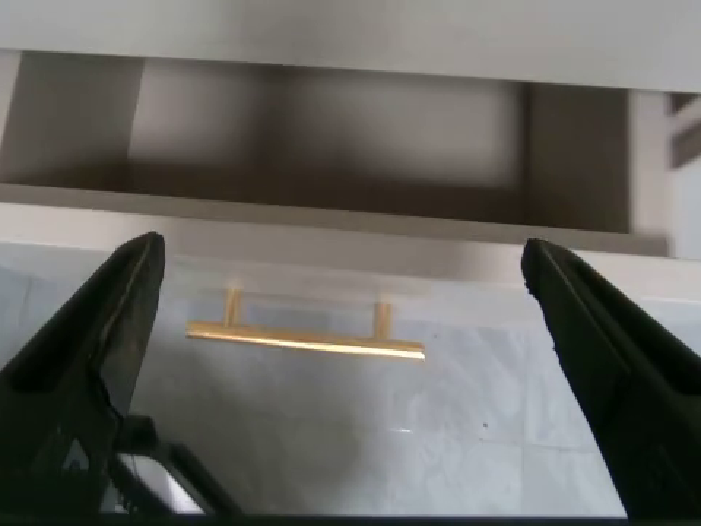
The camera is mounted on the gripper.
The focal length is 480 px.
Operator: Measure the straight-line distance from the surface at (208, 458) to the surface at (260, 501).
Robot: 10.3 cm
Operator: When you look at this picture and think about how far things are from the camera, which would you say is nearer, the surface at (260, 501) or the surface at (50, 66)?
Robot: the surface at (50, 66)
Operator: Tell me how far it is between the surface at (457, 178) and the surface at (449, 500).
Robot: 52.4 cm
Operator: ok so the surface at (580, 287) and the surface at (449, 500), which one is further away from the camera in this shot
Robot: the surface at (449, 500)
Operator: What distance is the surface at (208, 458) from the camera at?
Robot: 70.7 cm
